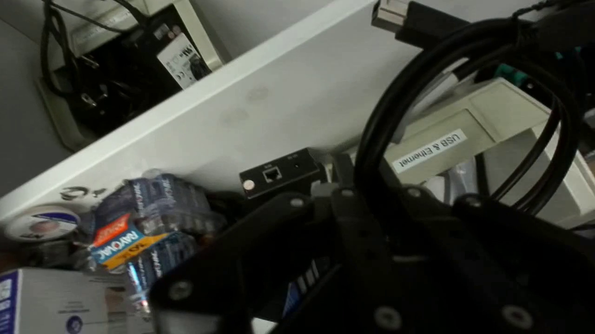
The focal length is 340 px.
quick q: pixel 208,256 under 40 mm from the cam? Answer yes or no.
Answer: No.
